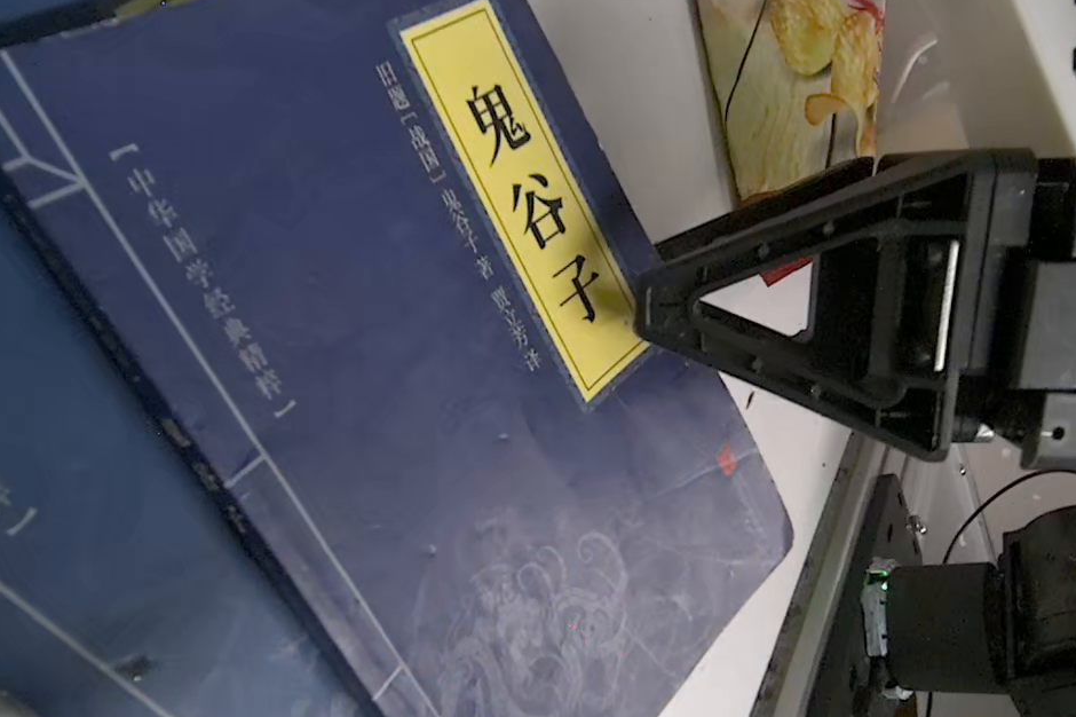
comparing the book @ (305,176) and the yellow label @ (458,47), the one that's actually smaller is the yellow label.
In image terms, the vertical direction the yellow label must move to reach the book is down.
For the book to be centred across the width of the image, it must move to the right.
